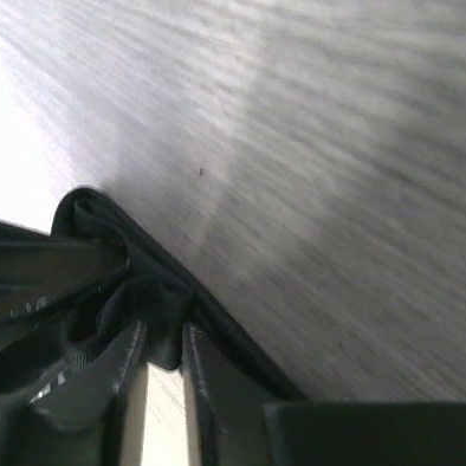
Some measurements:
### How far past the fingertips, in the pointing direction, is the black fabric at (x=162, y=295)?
0.7cm

